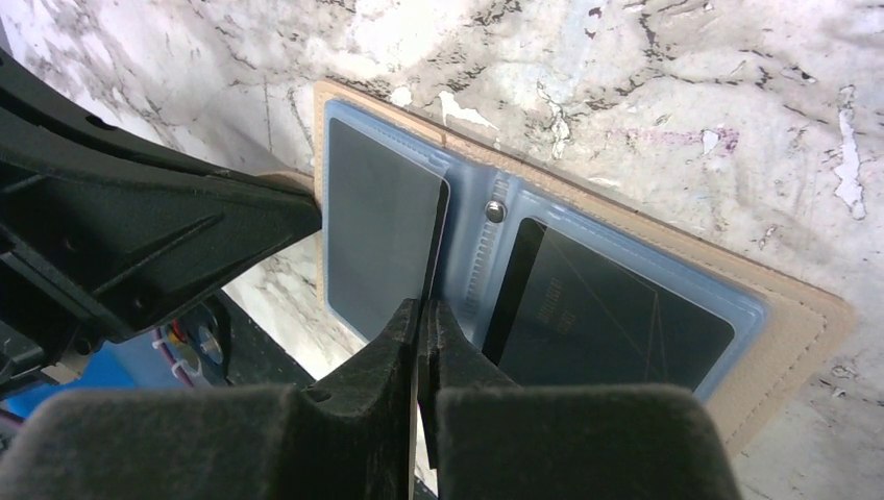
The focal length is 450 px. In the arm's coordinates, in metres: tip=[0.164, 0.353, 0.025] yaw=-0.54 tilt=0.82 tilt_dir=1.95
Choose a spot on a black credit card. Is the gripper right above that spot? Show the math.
Black credit card: pixel (590, 327)
Spot straight below the gripper: (448, 294)
Error right in the image ≈ 0.052 m
Error up in the image ≈ 0.012 m (measured in the arm's xy plane; from this camera angle, the point appears below the landing spot)
Image right, in the arm's axes = (cos(yaw), sin(yaw)) = (cos(-0.54), sin(-0.54)) = (0.858, -0.514)
Image up, in the arm's axes = (-sin(yaw), cos(yaw)) = (0.514, 0.858)
Move = error right * image right + error up * image up = 0.052 * (0.858, -0.514) + 0.012 * (0.514, 0.858) = (0.051, -0.016) m
Target = tip + move = (0.164, 0.353) + (0.051, -0.016) = (0.215, 0.337) m
Distance to move = sqrt(0.051^2 + (-0.016)^2) = 0.053 m
Lined up (within 0.02 m)? 0.053 >= 0.02, so no
